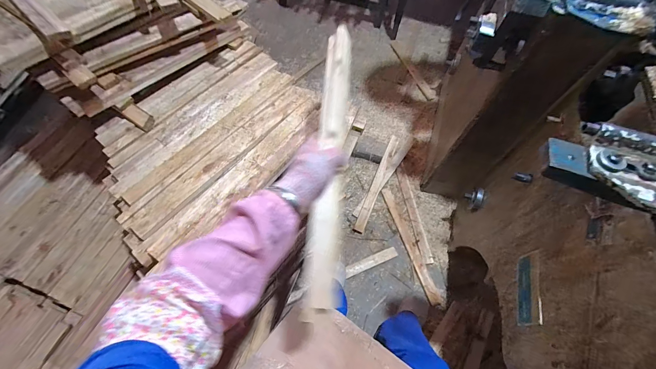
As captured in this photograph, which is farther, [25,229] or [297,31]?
[297,31]

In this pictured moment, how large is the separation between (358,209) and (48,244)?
0.987m

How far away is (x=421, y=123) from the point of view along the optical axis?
143.8 centimetres

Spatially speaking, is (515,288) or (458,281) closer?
(515,288)

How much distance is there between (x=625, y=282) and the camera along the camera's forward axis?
1.431ft

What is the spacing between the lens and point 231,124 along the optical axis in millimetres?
688

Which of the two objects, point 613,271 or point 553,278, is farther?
point 553,278

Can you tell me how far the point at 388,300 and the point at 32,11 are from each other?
46.42 inches

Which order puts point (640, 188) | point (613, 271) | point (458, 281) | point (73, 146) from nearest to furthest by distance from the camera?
point (640, 188) < point (613, 271) < point (73, 146) < point (458, 281)

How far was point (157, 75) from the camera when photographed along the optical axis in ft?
2.420

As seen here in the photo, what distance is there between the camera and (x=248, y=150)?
2.139 ft

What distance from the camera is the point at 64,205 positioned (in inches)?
33.18

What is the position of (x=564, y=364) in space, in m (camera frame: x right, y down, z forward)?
(0.398, 0.303, 0.491)

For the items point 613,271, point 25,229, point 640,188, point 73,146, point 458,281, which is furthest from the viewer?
point 458,281

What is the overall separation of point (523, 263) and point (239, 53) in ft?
3.009

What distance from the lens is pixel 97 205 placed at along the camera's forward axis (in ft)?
2.801

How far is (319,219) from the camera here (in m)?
0.442

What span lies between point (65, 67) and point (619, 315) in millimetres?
1037

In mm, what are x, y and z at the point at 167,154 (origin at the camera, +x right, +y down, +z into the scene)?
(-353, -66, 642)

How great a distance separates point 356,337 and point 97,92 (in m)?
0.767

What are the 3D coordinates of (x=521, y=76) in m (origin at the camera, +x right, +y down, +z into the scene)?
(0.548, -0.306, 0.829)

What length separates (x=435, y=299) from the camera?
106.4 centimetres

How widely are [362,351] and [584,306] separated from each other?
1.300 feet
